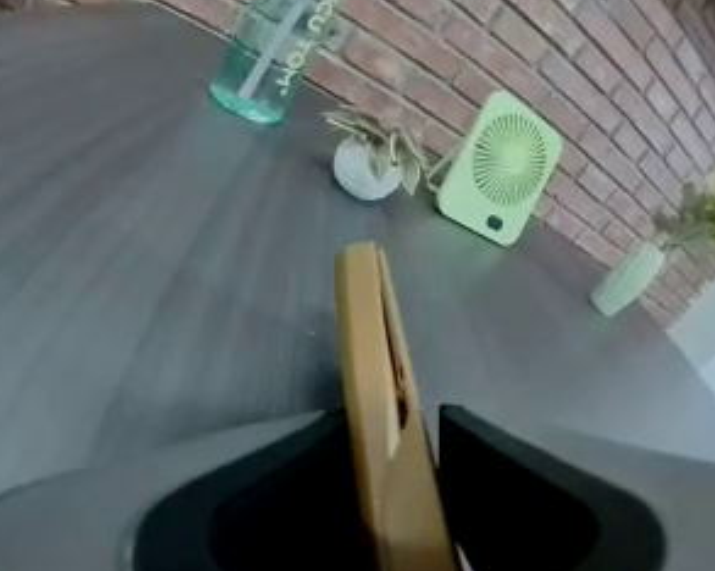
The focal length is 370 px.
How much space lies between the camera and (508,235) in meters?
0.441

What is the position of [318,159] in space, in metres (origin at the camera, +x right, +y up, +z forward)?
(-0.040, 0.121, 0.343)

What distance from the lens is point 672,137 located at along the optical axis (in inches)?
24.35

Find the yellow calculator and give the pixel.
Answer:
(377, 355)

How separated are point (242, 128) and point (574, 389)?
1.199 ft

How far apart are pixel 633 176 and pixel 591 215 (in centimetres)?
13.7

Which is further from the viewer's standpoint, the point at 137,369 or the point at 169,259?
the point at 169,259

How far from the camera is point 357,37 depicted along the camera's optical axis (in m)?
0.504

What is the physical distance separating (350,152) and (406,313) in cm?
14.4

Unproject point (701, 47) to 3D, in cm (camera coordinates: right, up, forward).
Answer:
(72.6, 48.9, 47.7)

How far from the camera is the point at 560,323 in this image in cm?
36.4

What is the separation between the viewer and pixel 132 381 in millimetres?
122

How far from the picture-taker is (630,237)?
798 mm

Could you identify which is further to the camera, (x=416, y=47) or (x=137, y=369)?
(x=416, y=47)

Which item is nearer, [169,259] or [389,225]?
[169,259]

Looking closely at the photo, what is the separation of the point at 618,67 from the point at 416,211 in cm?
57.2

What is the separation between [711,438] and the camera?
366 millimetres

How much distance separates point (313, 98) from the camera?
0.501 metres
